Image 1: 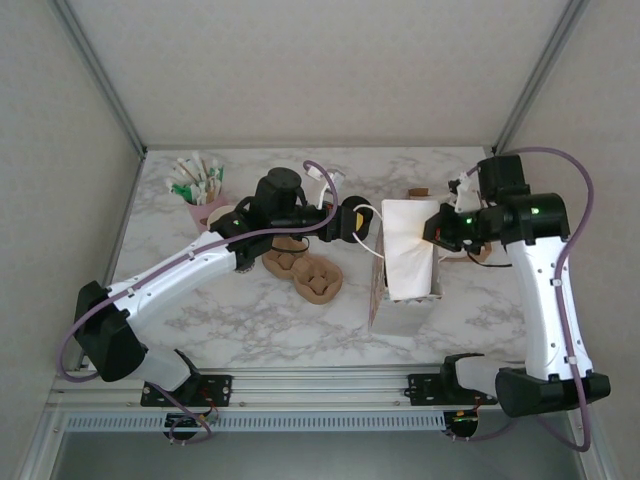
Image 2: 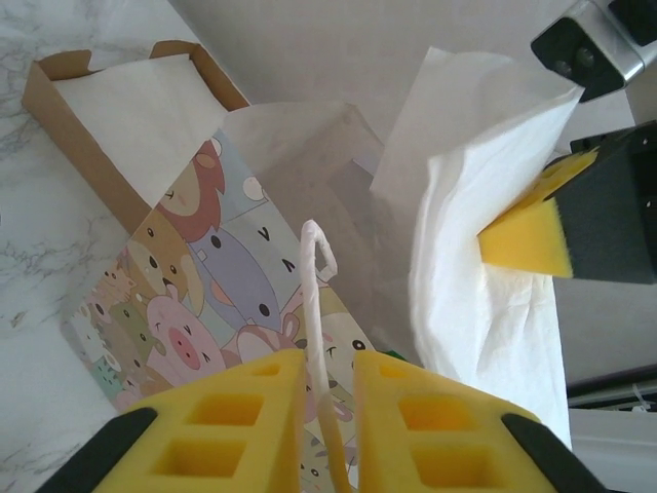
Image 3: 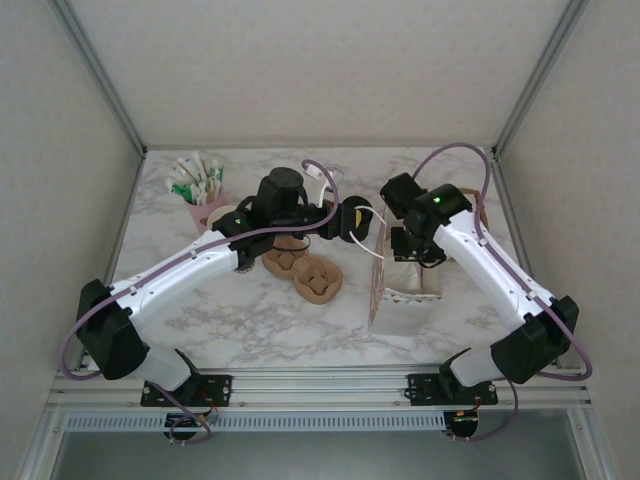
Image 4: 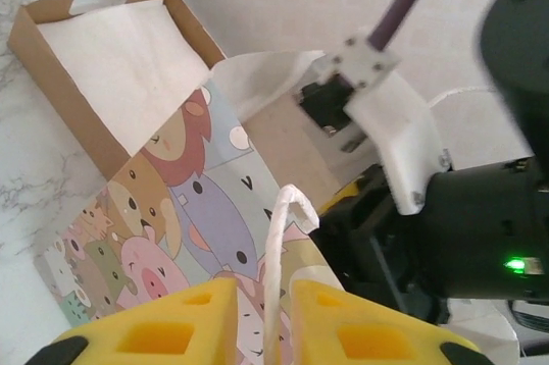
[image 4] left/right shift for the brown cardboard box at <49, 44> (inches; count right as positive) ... -8
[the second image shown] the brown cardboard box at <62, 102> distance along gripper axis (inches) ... 12
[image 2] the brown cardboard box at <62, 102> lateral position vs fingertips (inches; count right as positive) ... -9
